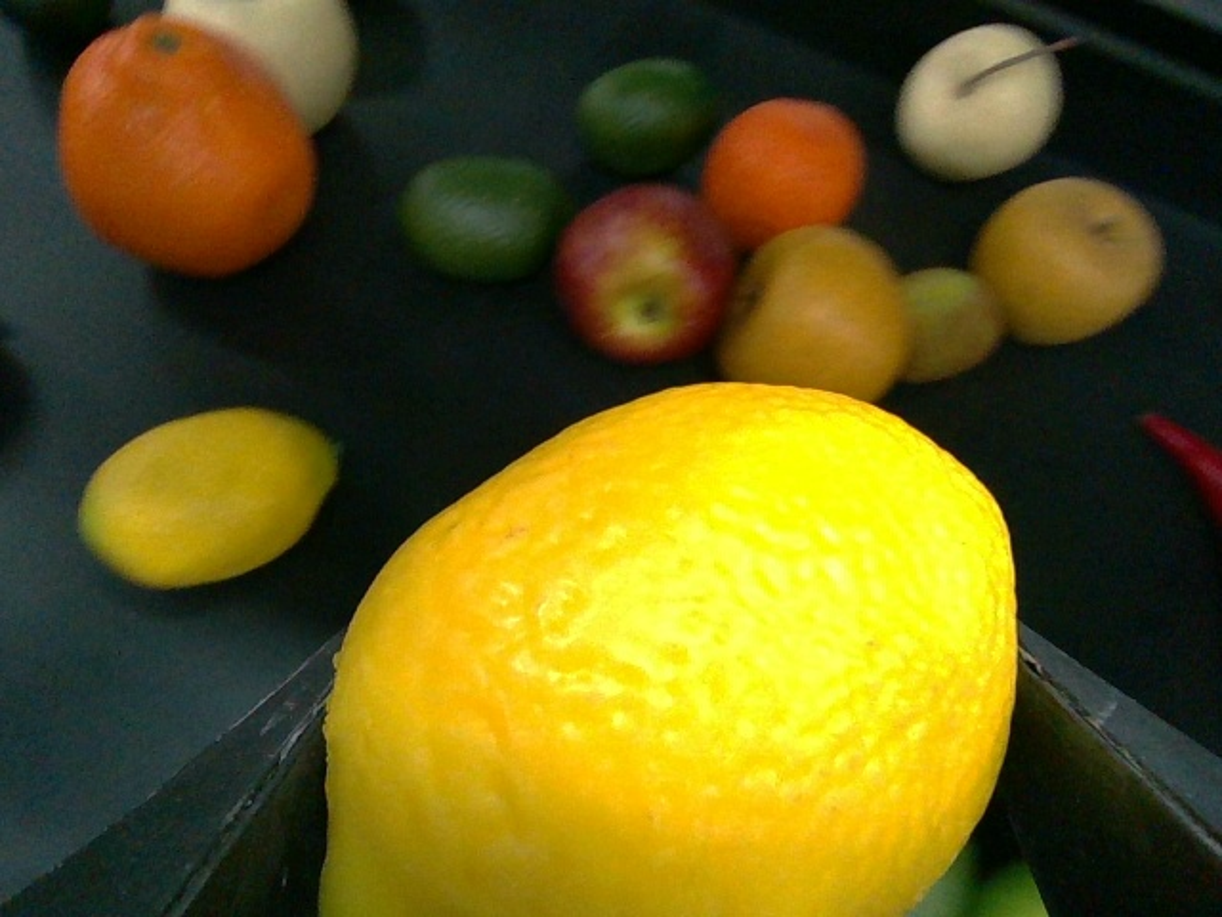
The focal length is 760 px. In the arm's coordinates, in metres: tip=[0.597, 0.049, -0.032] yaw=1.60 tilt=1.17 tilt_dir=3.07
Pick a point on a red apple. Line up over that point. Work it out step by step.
Red apple: pixel (648, 274)
Going straight down, the gripper lands at: (670, 638)
Gap right in the picture ≈ 0.033 m, ignoring height (the point only appears left of the landing spot because of the viewpoint)
Gap up in the picture ≈ 0.213 m
Picture right, in the arm's axes = (cos(yaw), sin(yaw)) = (cos(1.60), sin(1.60)) = (-0.029, 1.000)
Picture up, in the arm's axes = (-sin(yaw), cos(yaw)) = (-1.000, -0.029)
Move = gap right × picture right + gap up × picture up = 0.033 × (-0.029, 1.000) + 0.213 × (-1.000, -0.029) = (-0.214, 0.027) m
Goal = tip + move = (0.597, 0.049) + (-0.214, 0.027) = (0.383, 0.076) m
Distance to move = √((-0.214)² + 0.027²) = 0.216 m
Lined up before the move (within 0.02 m)? 0.216 ≥ 0.02, so no
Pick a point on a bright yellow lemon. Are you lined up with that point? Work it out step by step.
Bright yellow lemon: pixel (688, 652)
Going straight down, the gripper lands at: (670, 638)
Gap right in the picture ≈ -0.009 m, ignoring height (the point only appears right of the landing spot because of the viewpoint)
Gap up in the picture ≈ -0.017 m
Picture right, in the arm's axes = (cos(yaw), sin(yaw)) = (cos(1.60), sin(1.60)) = (-0.029, 1.000)
Picture up, in the arm's axes = (-sin(yaw), cos(yaw)) = (-1.000, -0.029)
Move = gap right × picture right + gap up × picture up = -0.009 × (-0.029, 1.000) + (-0.017) × (-1.000, -0.029) = (0.017, -0.009) m
Goal = tip + move = (0.597, 0.049) + (0.017, -0.009) = (0.614, 0.040) m
Distance to move = √(0.017² + (-0.009)²) = 0.019 m
Lined up (within 0.02 m)? 0.019 < 0.02, so yes
